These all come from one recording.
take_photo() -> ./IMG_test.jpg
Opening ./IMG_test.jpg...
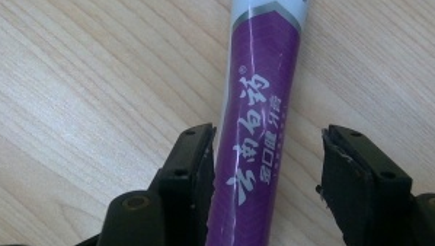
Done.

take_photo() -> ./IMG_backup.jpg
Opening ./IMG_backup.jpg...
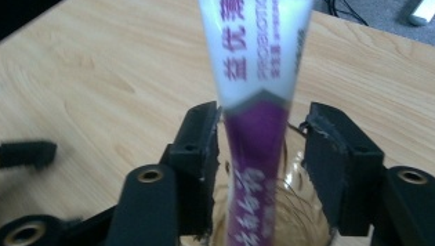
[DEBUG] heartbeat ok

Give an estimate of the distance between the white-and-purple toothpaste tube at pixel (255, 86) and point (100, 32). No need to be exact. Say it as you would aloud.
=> thirty-four centimetres
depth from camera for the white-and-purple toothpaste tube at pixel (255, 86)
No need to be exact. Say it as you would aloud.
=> ten centimetres
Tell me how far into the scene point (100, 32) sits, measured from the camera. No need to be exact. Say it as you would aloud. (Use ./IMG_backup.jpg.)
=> thirty-eight centimetres
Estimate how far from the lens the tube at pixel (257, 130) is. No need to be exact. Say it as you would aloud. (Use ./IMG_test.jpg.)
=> thirteen centimetres
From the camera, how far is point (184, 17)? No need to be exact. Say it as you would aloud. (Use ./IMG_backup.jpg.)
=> thirty-seven centimetres
